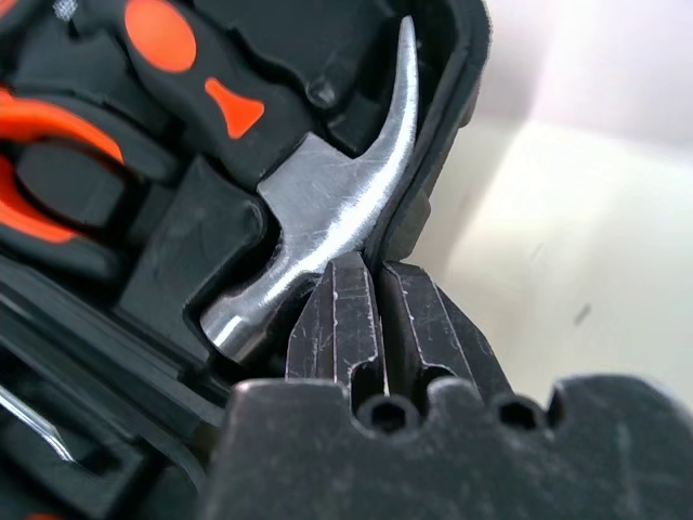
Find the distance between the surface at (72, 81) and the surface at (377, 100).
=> Approx. 10.1 cm
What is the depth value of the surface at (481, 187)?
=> Approx. 12.5 cm
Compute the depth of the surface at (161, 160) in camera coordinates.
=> Approx. 13.4 cm
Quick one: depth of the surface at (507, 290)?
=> Approx. 11.4 cm
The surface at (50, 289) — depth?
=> Approx. 13.0 cm
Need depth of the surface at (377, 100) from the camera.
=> Approx. 11.8 cm
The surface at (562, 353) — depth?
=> Approx. 10.6 cm
